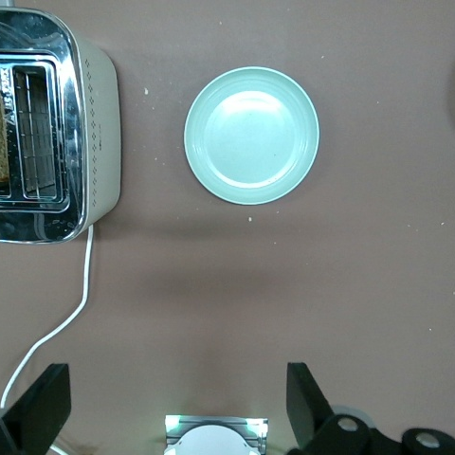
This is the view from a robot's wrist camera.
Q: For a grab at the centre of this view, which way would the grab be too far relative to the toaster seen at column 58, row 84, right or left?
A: right
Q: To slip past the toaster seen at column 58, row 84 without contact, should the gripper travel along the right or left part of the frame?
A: right
